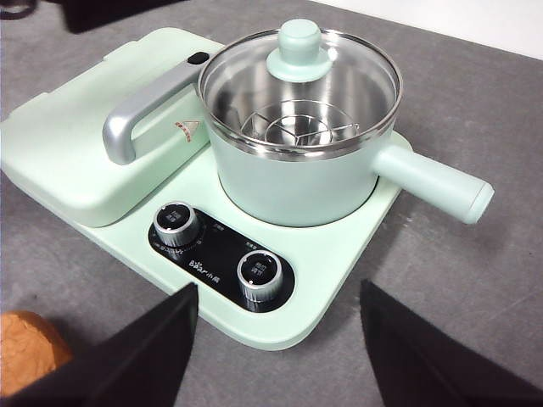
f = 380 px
how far r the fingers from the small steamer at (289, 182)
Reply in plain English. -> It measures 0.163m.
